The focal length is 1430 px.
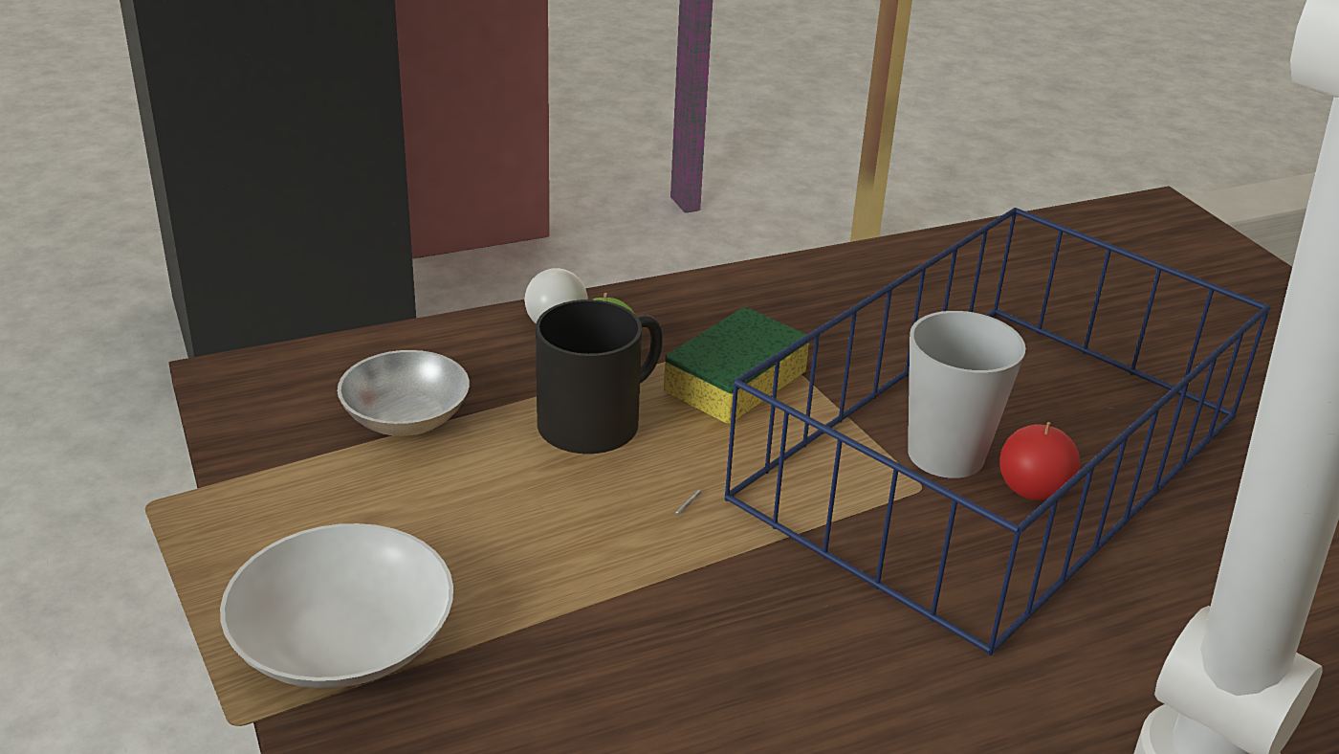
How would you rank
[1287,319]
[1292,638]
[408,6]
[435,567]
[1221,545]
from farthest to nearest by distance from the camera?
1. [408,6]
2. [1221,545]
3. [435,567]
4. [1292,638]
5. [1287,319]

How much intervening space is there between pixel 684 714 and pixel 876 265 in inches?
24.92

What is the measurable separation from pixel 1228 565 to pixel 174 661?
5.707 ft

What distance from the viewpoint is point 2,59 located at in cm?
397.6

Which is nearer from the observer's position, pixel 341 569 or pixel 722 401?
pixel 341 569

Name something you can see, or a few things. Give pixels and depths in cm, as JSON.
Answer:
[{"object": "bowl", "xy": [337, 605], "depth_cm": 99.0}]

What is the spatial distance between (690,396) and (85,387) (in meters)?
1.864

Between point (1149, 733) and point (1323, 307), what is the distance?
360 mm

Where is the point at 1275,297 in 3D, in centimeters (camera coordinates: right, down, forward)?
(59.7, -7.9, 141.0)

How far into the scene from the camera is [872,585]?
1032mm

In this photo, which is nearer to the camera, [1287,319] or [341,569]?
[1287,319]

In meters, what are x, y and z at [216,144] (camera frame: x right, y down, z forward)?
(-0.735, -0.376, 2.322)

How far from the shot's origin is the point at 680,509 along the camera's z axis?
3.585ft

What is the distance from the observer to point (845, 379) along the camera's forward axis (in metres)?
1.177

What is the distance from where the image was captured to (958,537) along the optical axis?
1086 mm

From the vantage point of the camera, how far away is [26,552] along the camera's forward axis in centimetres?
231.1

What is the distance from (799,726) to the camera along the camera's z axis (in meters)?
0.922

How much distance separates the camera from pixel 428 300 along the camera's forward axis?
3007 millimetres
